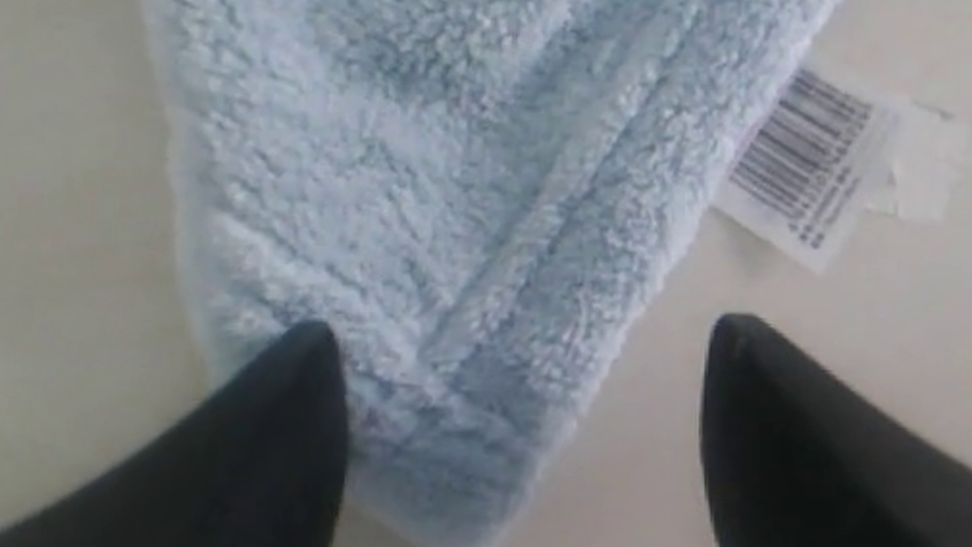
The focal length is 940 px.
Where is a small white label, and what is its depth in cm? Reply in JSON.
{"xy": [799, 183], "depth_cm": 14.9}
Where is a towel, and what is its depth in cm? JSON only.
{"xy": [478, 10], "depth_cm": 13.0}
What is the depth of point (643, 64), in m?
0.136
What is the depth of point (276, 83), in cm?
12.4
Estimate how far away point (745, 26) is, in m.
0.137
